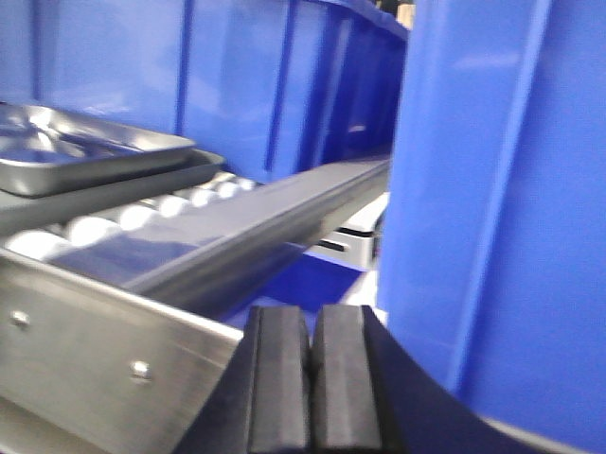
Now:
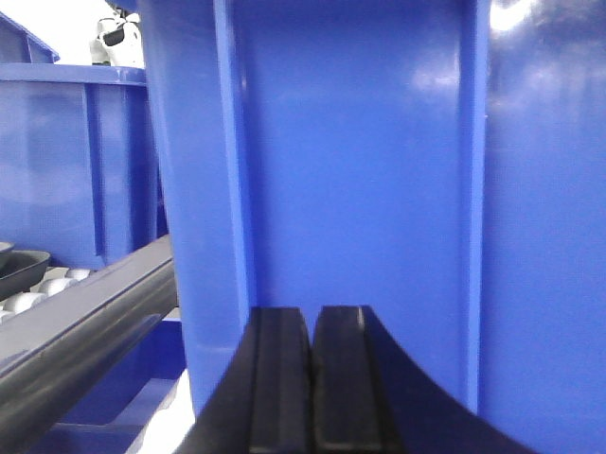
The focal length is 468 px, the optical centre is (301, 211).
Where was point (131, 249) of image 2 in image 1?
[295, 170]
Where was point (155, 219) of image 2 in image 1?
[322, 147]
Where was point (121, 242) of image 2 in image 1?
[288, 162]
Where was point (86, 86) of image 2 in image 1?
[290, 2]
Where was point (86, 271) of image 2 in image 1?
[251, 182]
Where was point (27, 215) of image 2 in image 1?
[212, 119]
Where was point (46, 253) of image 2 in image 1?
[220, 158]
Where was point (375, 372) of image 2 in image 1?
on the gripper
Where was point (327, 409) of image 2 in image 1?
on the gripper
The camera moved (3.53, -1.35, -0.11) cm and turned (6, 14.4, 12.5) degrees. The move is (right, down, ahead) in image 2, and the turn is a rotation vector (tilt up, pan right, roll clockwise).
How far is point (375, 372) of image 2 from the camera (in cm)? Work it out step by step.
In image 1: it moves with the camera, so can't triangulate
Estimated depth ≈ 8.4 cm
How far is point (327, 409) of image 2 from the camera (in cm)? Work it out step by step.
In image 1: it moves with the camera, so can't triangulate
Estimated depth ≈ 7.4 cm
